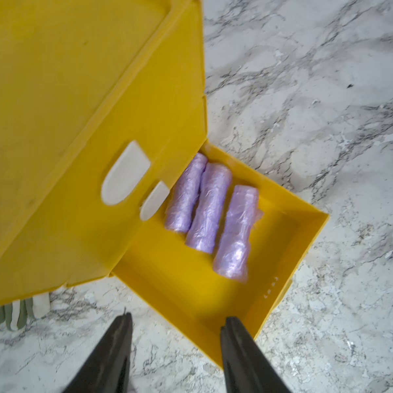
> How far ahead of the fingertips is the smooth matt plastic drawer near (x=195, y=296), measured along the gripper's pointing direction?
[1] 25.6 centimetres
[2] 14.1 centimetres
2
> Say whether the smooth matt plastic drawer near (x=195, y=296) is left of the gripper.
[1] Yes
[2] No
2
